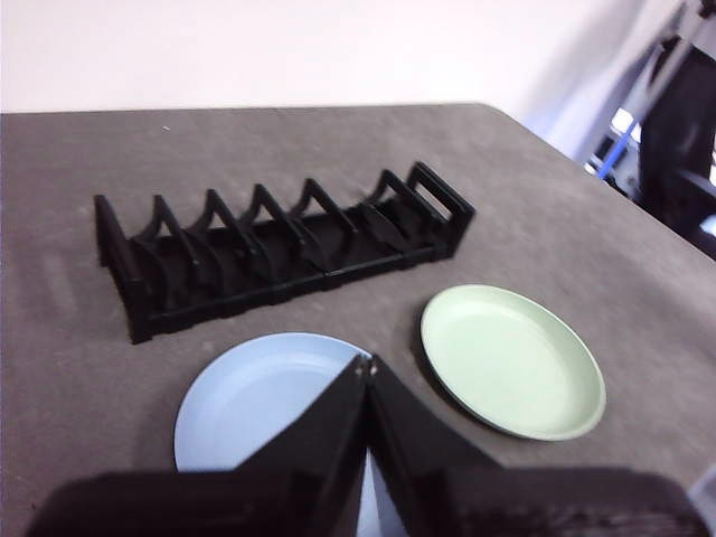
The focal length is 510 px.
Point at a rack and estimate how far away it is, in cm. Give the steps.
Pixel: (281, 241)
Opposite edges: (109, 270), (463, 233)
Size in the image = √((463 − 109)² + (270 − 233)²) = 356 px
Actual size ≈ 40.3 cm
Depth = focal length × actual size / size in the image = 510 × 40.3 / 356 = 57.7 cm
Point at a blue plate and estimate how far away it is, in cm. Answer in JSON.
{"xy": [262, 397], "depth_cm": 43.8}
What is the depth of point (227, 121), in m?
0.783
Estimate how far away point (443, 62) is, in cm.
102.2
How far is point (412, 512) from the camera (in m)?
0.076
